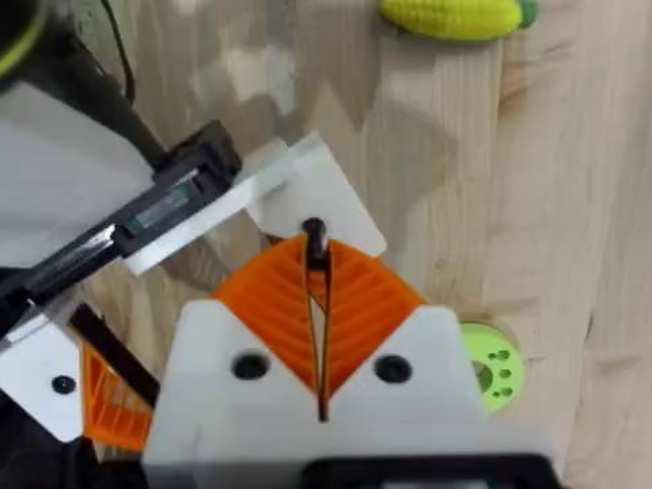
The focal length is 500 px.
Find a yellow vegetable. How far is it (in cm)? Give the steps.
Location: (447, 19)
Endpoints: (389, 20), (533, 20)
Size in the image = 533 − 389 = 144 px
Actual size ≈ 8.8 cm
Depth = focal length × actual size ÷ size in the image = 500 × 8.8 ÷ 144 = 30.6 cm
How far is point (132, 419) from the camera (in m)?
0.241
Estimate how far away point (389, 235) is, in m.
0.390
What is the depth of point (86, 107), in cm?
17.9
